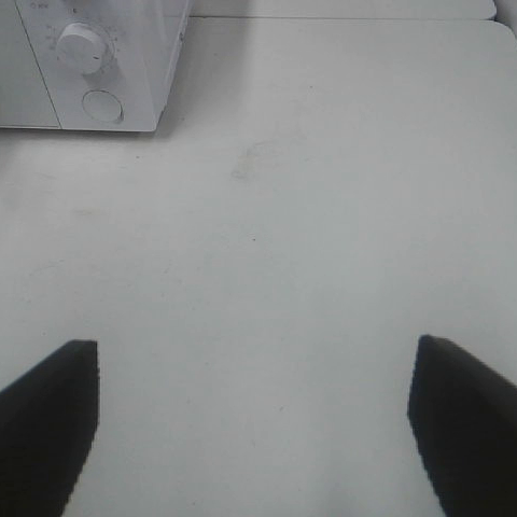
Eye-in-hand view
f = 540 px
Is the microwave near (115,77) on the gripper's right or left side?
left

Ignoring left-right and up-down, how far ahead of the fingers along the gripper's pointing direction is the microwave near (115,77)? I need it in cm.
roughly 38.9 cm

